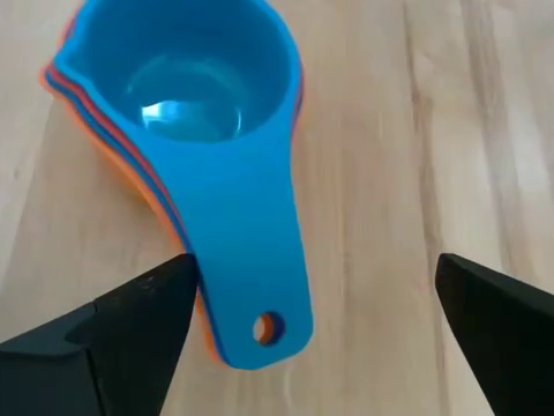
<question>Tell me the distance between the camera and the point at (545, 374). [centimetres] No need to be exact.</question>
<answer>7 cm</answer>
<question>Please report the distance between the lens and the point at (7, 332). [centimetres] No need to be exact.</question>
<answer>14 cm</answer>
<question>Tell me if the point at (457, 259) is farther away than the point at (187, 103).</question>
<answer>Nope</answer>
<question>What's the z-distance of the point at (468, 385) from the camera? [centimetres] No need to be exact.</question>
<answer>17 cm</answer>
